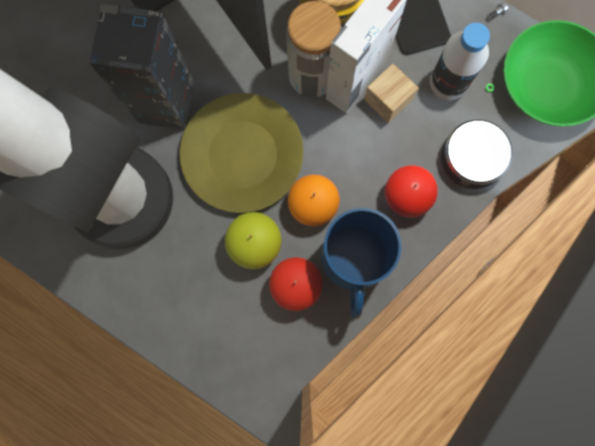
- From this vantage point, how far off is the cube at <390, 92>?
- 78.1 cm
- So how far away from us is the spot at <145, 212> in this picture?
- 77.2 cm
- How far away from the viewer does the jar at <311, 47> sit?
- 68.7 cm
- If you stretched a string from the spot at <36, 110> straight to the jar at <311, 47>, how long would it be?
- 29.9 cm
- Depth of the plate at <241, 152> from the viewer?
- 81.4 cm
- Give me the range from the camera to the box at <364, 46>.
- 66.0 cm
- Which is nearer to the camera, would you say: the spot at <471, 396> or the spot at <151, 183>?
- The spot at <471, 396>
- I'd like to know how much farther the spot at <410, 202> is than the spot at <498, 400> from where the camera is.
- 41.7 cm
